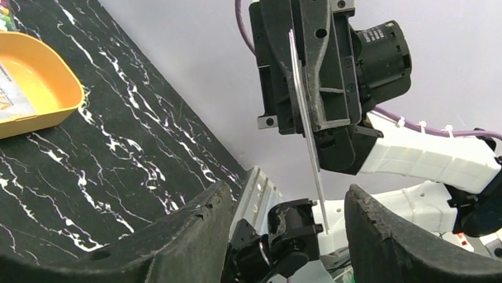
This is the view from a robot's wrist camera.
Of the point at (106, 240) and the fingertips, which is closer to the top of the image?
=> The fingertips are closer to the top edge than the point at (106, 240).
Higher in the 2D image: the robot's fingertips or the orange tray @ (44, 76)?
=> In the 2D image, the orange tray @ (44, 76) appears higher than the robot's fingertips.
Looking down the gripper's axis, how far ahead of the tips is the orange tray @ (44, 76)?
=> The orange tray @ (44, 76) is 25.0 cm ahead.
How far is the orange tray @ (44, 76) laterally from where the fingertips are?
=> It's 29.1 cm left.
